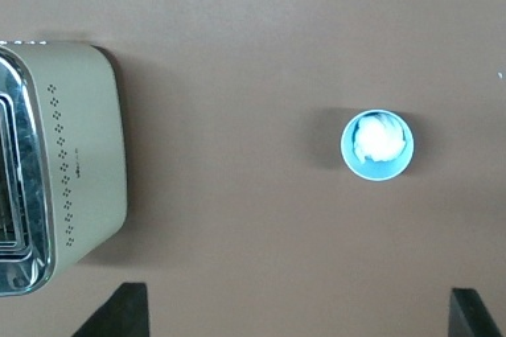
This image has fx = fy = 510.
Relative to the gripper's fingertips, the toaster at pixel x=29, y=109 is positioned 271 millimeters left, 47 millimeters up and 314 millimeters forward.
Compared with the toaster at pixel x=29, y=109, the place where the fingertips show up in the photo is lower.
